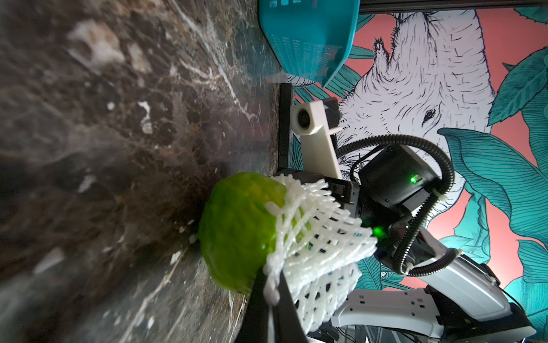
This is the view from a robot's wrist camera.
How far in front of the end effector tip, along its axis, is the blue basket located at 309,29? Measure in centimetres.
19.1 centimetres
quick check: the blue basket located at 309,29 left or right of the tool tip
right
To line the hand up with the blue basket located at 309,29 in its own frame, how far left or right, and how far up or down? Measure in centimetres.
right: 4.4 centimetres and up: 11.9 centimetres
